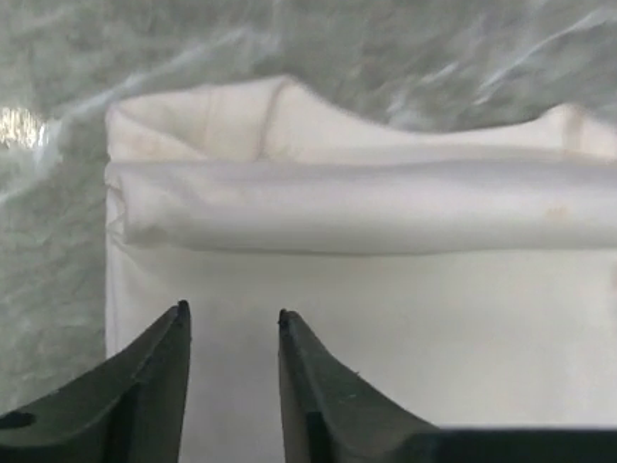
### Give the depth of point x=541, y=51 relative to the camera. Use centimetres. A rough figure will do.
26 cm

